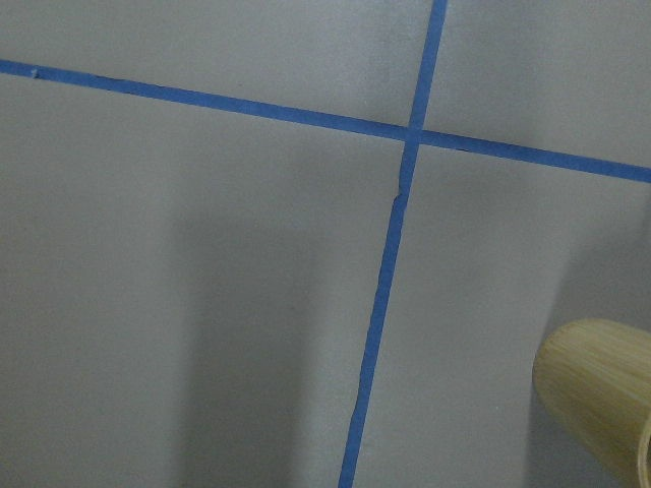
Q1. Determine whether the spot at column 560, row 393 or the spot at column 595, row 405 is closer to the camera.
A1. The spot at column 595, row 405.

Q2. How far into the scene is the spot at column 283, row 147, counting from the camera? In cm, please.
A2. 34.1 cm.

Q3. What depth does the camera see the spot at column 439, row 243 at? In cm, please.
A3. 33.4 cm.

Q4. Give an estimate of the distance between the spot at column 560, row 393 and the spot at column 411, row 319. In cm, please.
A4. 10.3 cm.

